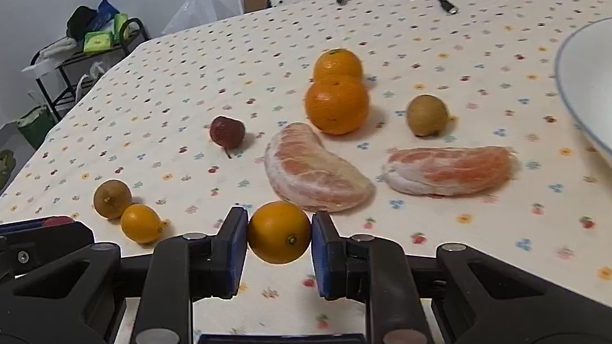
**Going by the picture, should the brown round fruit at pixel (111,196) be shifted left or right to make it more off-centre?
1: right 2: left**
2

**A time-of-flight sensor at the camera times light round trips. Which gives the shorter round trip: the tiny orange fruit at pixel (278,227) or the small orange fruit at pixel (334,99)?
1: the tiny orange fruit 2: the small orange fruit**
1

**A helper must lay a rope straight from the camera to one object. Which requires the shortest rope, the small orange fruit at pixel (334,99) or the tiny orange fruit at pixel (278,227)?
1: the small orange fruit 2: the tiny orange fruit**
2

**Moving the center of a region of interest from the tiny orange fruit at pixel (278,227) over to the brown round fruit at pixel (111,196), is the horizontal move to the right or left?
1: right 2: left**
2

